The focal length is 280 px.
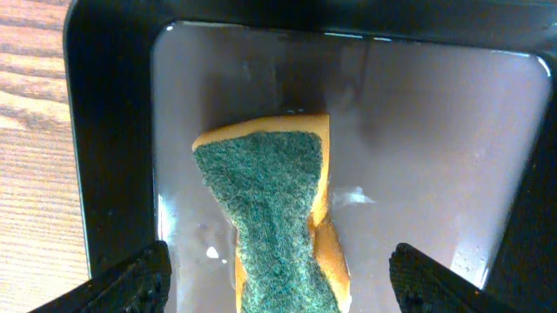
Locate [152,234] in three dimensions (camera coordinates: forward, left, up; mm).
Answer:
(148, 68, -41)

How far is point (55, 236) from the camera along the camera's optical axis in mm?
161

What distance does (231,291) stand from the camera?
0.16 m

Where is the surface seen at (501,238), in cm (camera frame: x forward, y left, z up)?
(13.5, -10.7, -4.0)

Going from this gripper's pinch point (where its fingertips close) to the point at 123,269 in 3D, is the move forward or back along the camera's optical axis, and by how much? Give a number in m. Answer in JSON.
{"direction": "back", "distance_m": 0.025}

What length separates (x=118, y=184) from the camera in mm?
119

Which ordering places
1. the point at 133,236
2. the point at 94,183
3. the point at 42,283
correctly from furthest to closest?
1. the point at 42,283
2. the point at 133,236
3. the point at 94,183

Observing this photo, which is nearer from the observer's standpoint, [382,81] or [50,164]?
[382,81]

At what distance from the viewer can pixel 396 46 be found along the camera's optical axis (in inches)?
4.62

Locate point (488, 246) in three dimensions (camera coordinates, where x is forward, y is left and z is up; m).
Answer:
(0.137, -0.102, -0.044)

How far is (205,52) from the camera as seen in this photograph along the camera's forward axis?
0.408 feet

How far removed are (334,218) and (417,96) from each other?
6.9cm

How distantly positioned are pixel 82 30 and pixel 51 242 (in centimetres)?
13.5

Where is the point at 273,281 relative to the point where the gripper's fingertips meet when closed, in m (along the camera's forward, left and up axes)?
(0.017, 0.002, -0.016)

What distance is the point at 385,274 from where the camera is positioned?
0.483 ft

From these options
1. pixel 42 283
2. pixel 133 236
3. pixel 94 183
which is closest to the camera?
pixel 94 183

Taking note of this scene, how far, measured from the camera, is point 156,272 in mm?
86

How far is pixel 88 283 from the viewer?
0.212ft

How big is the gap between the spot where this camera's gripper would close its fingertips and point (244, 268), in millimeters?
27

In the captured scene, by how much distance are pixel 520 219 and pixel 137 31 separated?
185 millimetres

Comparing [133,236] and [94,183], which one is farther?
[133,236]

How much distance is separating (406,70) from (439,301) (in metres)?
0.09

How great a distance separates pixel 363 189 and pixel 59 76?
15.6 centimetres

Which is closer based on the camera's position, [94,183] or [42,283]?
[94,183]

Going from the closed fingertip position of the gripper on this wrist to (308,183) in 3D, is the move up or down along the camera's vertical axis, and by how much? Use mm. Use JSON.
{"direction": "up", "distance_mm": 24}

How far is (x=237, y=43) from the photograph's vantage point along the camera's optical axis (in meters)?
0.12

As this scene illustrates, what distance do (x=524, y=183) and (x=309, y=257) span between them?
0.339 ft
